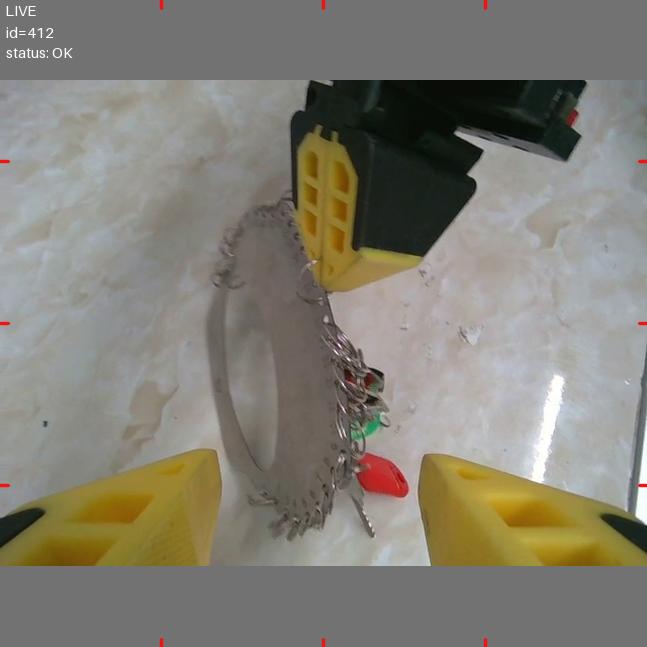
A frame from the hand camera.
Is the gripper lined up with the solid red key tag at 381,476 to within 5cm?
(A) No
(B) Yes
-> (A)
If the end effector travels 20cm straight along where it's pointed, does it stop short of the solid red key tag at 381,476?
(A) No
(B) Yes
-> (A)
